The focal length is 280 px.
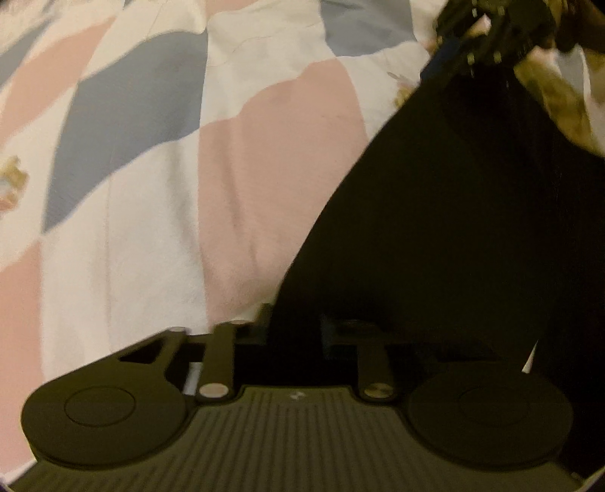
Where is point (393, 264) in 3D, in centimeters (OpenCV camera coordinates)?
(5.0, 1.1, 14.9)

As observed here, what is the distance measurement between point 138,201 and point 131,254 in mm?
31

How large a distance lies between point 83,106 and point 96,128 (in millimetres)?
33

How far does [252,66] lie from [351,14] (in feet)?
0.445

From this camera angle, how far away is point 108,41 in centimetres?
16.4

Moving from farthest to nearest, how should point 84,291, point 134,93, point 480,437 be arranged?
point 134,93 → point 84,291 → point 480,437

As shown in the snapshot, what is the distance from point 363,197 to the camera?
16.5cm

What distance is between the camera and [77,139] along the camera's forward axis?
0.140 m

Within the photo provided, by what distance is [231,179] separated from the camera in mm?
157

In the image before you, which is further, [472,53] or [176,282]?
[472,53]

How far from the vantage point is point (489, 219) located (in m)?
0.163

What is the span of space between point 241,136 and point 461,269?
158mm

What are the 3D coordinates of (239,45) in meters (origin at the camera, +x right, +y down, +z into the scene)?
(-0.050, -0.160, 0.183)

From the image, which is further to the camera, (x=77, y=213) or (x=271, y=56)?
(x=271, y=56)

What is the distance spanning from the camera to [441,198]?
0.530 ft

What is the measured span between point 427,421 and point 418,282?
0.106m

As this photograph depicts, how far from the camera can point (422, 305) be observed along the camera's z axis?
14.4 centimetres

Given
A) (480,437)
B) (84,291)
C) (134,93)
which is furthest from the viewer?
(134,93)

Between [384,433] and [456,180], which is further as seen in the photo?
[456,180]

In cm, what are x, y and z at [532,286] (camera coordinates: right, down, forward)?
(16.7, 3.1, 15.2)

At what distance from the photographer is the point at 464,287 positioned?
148 millimetres

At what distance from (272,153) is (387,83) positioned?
119 millimetres

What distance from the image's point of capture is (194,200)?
0.489ft
